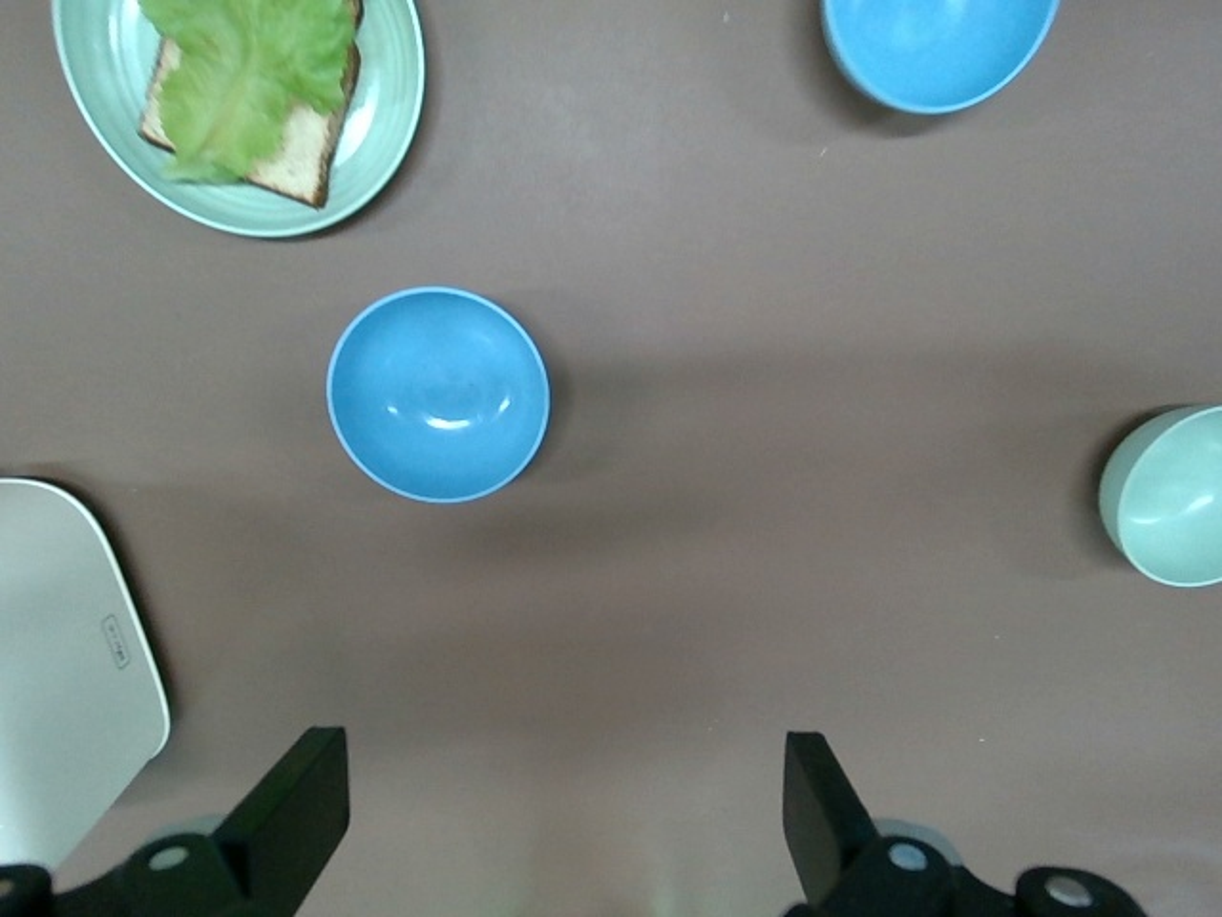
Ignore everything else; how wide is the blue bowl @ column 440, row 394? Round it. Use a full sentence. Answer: Edge to edge, the blue bowl @ column 440, row 394 spans 13cm.
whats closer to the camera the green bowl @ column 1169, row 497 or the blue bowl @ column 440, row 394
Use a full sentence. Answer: Of the blue bowl @ column 440, row 394 and the green bowl @ column 1169, row 497, the one nearer the lens is the blue bowl.
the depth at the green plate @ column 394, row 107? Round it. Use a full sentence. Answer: The green plate @ column 394, row 107 appears at a camera distance of 44cm.
